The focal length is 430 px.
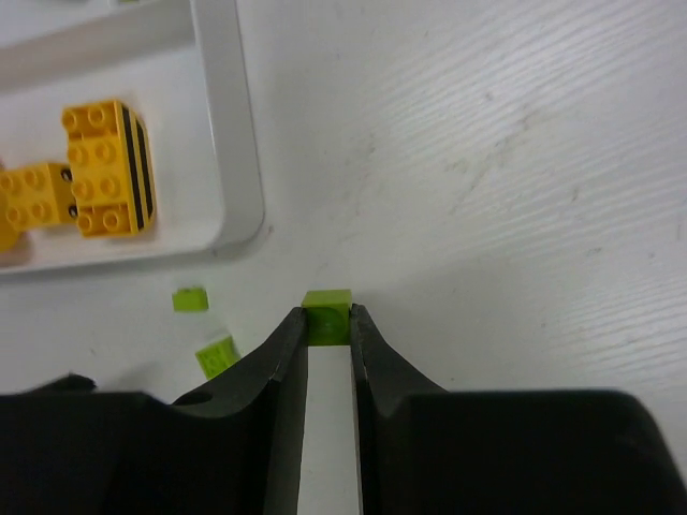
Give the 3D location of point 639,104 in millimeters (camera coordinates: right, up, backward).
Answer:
(111, 59, -158)

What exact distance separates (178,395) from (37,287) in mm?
109

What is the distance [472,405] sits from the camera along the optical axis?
3.3cm

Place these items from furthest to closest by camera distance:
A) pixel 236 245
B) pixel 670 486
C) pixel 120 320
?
pixel 120 320, pixel 236 245, pixel 670 486

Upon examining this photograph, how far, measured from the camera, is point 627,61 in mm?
157

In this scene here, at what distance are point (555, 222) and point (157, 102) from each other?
19.3cm

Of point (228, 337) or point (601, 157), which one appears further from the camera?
point (228, 337)

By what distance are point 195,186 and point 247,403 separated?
0.543ft

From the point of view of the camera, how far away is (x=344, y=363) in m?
0.206

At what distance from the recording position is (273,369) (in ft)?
0.294

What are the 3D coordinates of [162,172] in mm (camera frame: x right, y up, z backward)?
(-93, 45, -213)

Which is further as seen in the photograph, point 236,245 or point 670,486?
point 236,245

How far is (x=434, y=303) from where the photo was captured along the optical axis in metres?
0.190

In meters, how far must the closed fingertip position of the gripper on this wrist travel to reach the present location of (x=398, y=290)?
0.053

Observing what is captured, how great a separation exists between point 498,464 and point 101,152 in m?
0.218

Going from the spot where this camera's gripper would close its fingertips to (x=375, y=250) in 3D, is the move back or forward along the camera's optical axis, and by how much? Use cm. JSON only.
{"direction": "forward", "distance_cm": 4.4}

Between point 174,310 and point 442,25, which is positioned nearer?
point 442,25

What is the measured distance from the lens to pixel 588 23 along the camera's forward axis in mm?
159

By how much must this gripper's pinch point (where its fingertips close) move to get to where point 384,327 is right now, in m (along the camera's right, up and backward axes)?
(0.023, -0.012, -0.048)

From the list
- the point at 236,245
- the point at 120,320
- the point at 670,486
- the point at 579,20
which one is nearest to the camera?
the point at 670,486

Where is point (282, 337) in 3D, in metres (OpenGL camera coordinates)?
(-0.016, -0.020, -0.111)

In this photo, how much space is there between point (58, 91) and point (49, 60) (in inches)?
0.72

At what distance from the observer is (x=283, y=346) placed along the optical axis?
0.104m

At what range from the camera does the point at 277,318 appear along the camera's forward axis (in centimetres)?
21.1

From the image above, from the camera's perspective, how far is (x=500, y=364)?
0.186m

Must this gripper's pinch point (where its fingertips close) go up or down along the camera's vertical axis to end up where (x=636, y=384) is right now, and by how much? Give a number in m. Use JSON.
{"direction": "down", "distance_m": 0.032}

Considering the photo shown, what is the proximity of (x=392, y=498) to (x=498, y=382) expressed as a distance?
156 mm
